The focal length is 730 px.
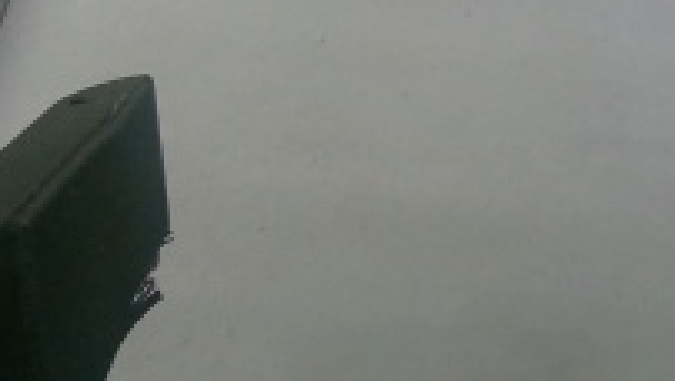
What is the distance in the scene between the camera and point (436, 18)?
0.528 feet

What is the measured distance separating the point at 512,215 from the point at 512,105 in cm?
2.5

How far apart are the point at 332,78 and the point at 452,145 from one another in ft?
0.10

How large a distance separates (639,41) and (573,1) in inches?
0.70

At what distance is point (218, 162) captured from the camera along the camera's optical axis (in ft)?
0.48

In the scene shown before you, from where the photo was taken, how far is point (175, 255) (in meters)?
0.14

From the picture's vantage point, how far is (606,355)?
13.1cm

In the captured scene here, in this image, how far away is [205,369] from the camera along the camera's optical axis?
131mm

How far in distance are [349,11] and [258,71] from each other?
0.03 metres

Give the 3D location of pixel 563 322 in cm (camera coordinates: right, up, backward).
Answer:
(4.2, -2.4, -13.4)

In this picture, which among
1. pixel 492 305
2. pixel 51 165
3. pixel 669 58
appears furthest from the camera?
pixel 669 58

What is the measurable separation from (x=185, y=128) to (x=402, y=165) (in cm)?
4.5

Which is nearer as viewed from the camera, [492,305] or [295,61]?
[492,305]

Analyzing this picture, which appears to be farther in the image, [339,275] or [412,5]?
[412,5]

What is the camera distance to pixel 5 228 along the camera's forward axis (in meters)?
0.07

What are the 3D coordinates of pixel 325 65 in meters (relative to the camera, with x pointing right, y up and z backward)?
(-0.002, 0.027, -0.156)

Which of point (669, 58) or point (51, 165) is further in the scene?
point (669, 58)

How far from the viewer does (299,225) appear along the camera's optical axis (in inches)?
5.57

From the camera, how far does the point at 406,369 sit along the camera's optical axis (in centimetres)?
13.1

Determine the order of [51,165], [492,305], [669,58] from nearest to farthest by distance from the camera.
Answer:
[51,165]
[492,305]
[669,58]

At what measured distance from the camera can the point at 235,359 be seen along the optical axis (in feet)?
0.43

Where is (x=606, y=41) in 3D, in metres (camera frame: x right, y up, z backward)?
(0.061, 0.034, -0.158)

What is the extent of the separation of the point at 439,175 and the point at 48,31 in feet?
0.30
